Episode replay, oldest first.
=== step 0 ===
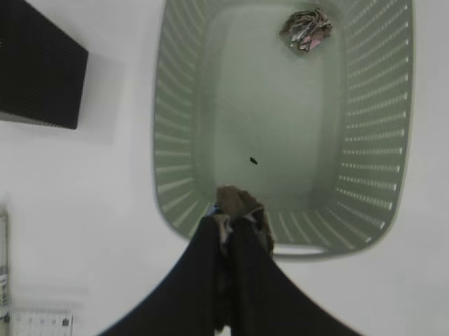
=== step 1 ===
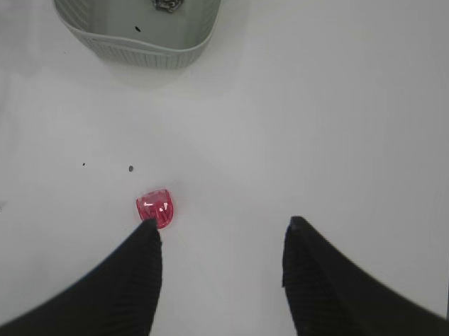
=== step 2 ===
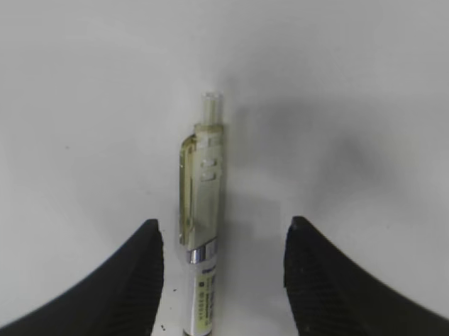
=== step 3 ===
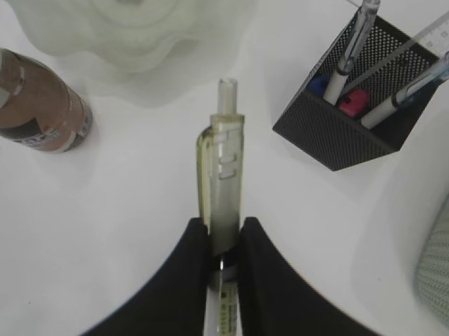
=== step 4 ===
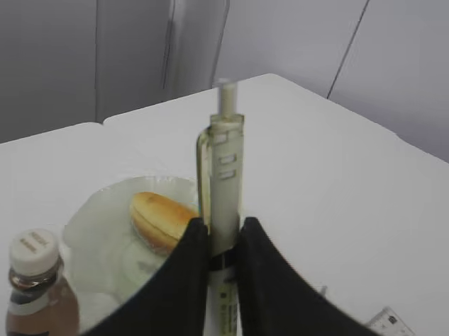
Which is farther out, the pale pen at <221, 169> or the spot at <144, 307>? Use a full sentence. Between the pale pen at <221, 169> and the spot at <144, 307>, the one lying at greater depth is the pale pen at <221, 169>.
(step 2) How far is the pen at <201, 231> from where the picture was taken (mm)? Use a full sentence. The pen at <201, 231> lies at roughly 131 millimetres from the camera.
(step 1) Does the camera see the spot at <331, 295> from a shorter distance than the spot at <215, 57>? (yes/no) Yes.
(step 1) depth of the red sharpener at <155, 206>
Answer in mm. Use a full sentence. Looking through the camera, the red sharpener at <155, 206> is about 377 millimetres away.
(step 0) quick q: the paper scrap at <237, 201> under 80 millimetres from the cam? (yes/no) No.
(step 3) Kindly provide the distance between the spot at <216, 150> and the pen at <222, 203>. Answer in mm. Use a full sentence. The actual distance between the spot at <216, 150> and the pen at <222, 203> is close to 18 millimetres.
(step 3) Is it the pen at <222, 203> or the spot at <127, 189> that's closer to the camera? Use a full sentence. Of the pen at <222, 203> and the spot at <127, 189>, the lower depth value goes to the pen at <222, 203>.
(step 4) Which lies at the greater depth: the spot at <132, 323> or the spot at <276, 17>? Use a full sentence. Of the spot at <132, 323> and the spot at <276, 17>, the more distant from the viewpoint is the spot at <276, 17>.
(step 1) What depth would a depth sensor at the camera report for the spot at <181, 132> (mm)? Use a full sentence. Relative to the camera, the spot at <181, 132> sits at a depth of 405 millimetres.
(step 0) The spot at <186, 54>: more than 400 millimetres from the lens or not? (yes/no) No.
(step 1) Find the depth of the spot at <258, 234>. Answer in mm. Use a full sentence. The depth of the spot at <258, 234> is 410 millimetres.
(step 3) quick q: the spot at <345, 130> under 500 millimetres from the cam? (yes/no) Yes.
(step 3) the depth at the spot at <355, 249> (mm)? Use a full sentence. The camera's distance to the spot at <355, 249> comes out to 315 millimetres.
